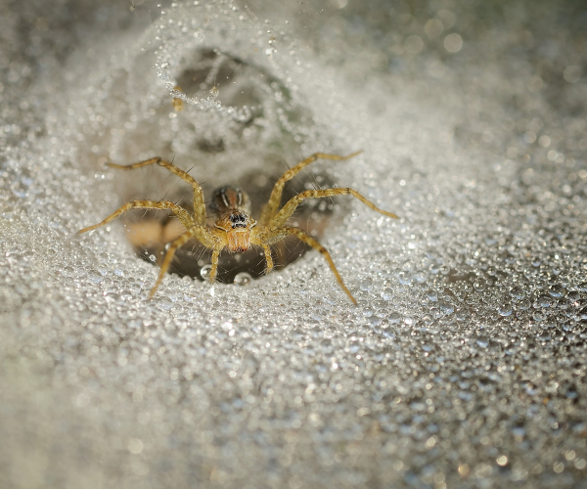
Work out how far the spider @ x=237, y=216 is from the camera's viewpoint. Round it. Tell me briefly. Answer: The depth is 7 cm.
Compute the depth of the surface at x=246, y=251 in camera coordinates. Round it. Tell me briefly. Answer: It's 7 cm away.
Estimate how far from the lens the surface at x=414, y=237 is. Round it. Tell me briefly. Answer: That's 6 cm.
Would the surface at x=463, y=363 be more than 13 cm from the camera in this shot? Return a boolean. Answer: false
